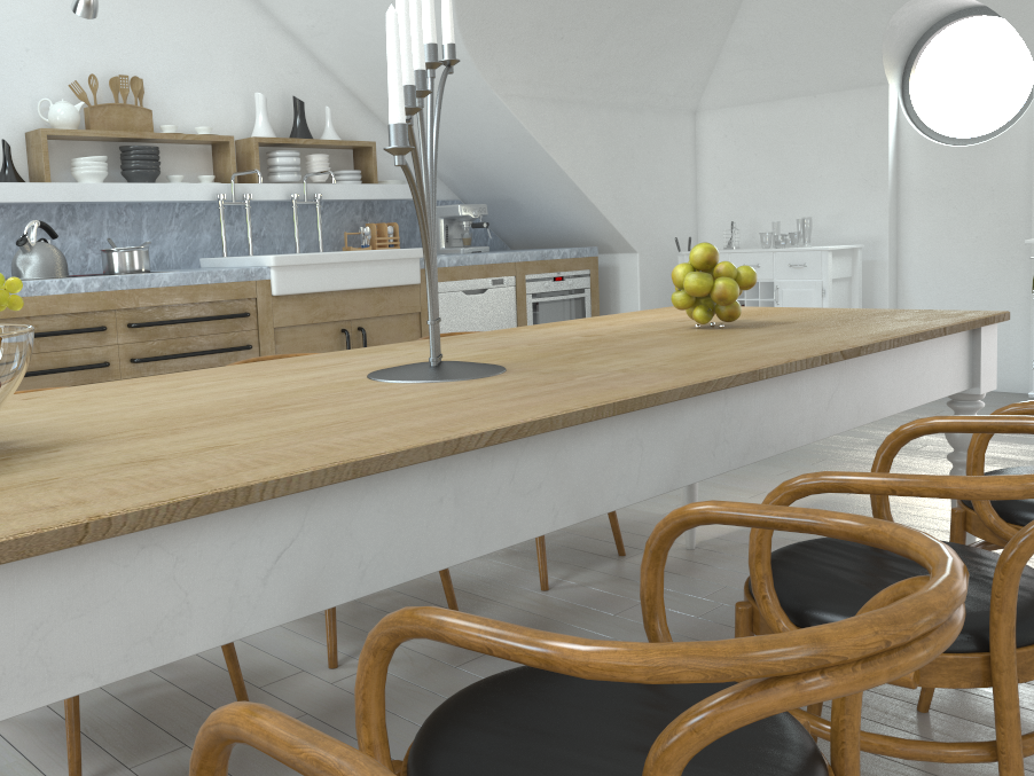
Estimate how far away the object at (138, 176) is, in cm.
544.3
